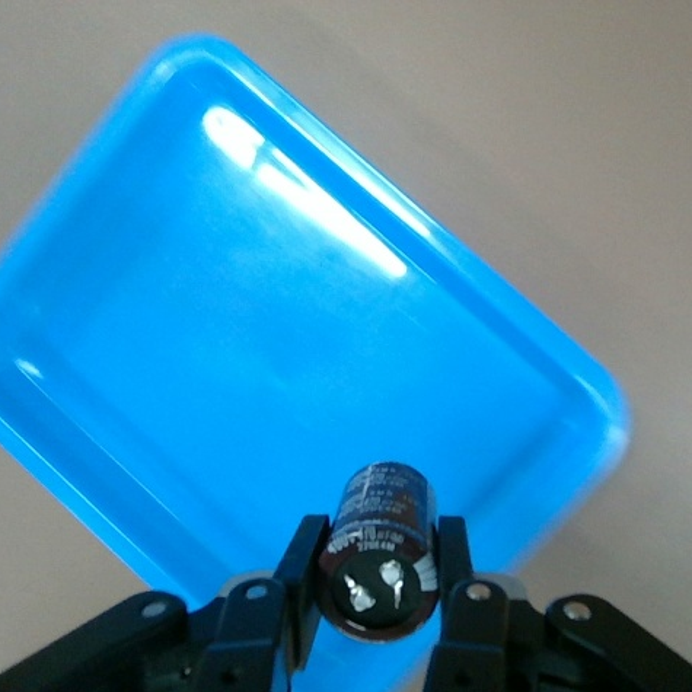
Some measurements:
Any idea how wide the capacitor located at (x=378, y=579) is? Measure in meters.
0.026m
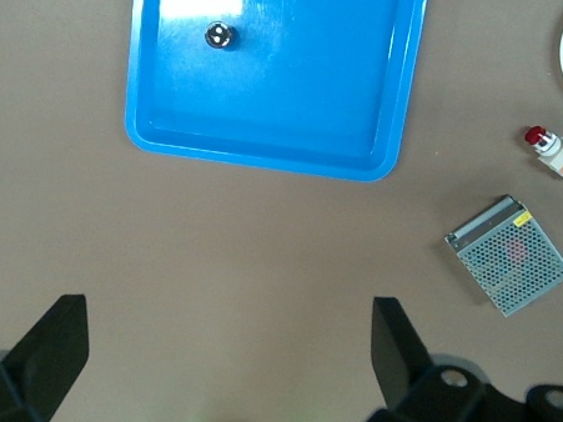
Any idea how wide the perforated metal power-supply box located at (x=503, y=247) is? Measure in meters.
0.098m
